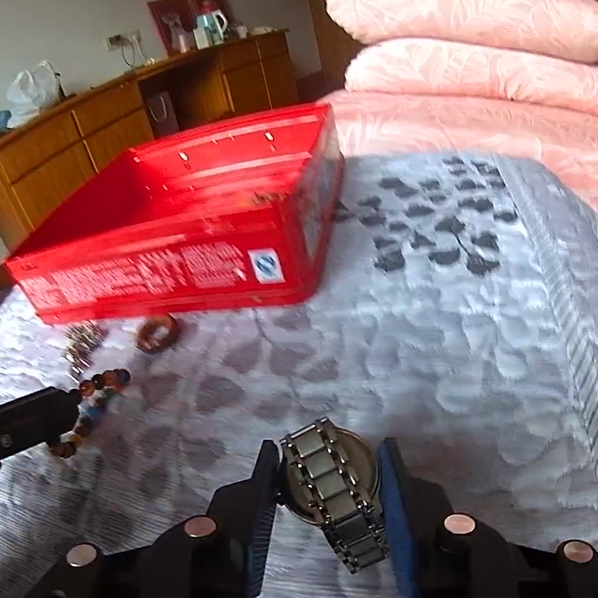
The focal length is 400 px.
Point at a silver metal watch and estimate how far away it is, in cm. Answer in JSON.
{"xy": [329, 487], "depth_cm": 10.9}
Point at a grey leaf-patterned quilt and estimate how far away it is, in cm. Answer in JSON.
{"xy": [471, 325], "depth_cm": 20.4}
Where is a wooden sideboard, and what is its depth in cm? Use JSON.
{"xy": [21, 175], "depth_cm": 109.9}
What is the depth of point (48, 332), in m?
0.276
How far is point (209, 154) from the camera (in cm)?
39.0
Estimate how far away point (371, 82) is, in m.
0.799
